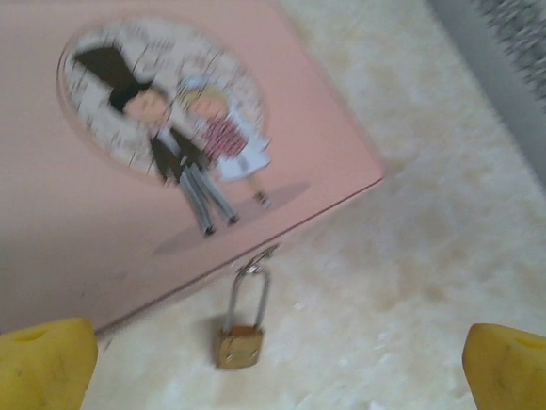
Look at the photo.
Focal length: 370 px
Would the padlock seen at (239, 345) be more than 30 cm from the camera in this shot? no
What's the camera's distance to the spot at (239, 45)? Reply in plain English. 25.3 cm or so.
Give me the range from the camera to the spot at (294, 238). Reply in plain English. 31.4 cm, roughly.
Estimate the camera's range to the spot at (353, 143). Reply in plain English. Looks like 26.4 cm.
